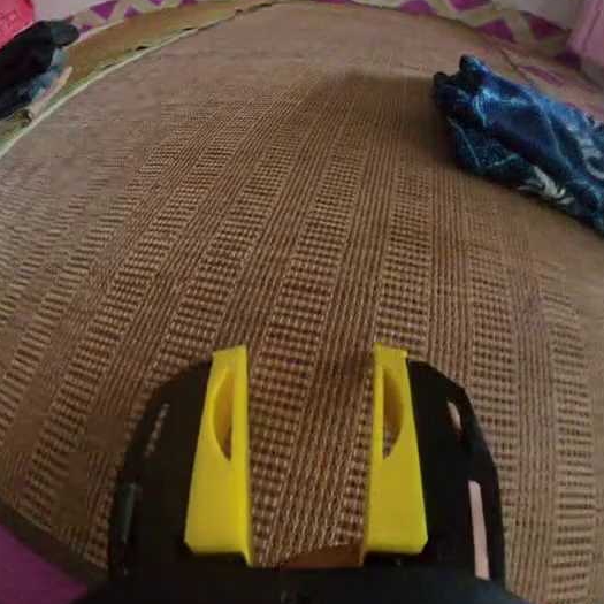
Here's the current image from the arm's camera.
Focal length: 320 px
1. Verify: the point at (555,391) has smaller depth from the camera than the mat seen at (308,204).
yes
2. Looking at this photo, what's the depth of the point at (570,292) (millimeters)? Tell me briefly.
159 millimetres.
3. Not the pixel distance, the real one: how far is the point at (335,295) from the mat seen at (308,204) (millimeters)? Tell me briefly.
Roughly 70 millimetres.
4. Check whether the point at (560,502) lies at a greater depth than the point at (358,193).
no
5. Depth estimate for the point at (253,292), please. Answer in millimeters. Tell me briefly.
I'd say 157 millimetres.
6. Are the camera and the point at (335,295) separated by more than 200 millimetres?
no
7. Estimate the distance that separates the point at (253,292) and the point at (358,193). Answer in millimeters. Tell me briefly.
That's roughly 98 millimetres.
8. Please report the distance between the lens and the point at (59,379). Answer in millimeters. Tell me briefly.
Its depth is about 132 millimetres.
